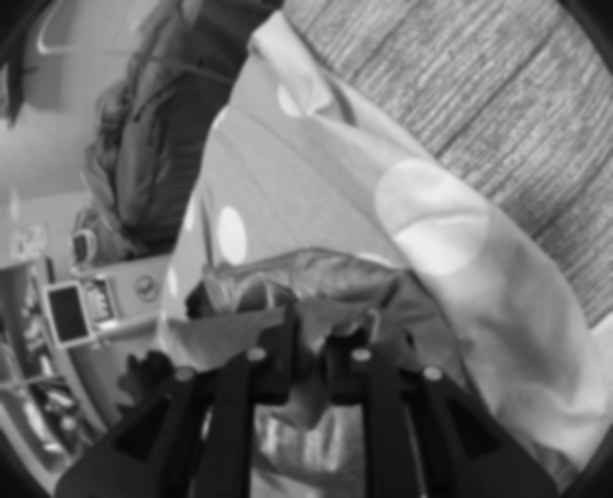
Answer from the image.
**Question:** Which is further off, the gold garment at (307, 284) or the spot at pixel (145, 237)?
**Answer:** The spot at pixel (145, 237) is further away.

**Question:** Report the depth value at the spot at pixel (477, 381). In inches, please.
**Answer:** 4.8 inches, roughly.

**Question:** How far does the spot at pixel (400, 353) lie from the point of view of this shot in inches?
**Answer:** I'd estimate 4.2 inches.

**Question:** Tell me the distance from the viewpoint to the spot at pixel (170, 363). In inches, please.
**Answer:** 27.1 inches.

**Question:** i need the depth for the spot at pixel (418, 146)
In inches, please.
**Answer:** Its depth is about 5.2 inches.

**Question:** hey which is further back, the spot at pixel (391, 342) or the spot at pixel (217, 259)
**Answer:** The spot at pixel (217, 259) is deeper.

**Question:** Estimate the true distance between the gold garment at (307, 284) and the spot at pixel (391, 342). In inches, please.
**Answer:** Roughly 3.5 inches.

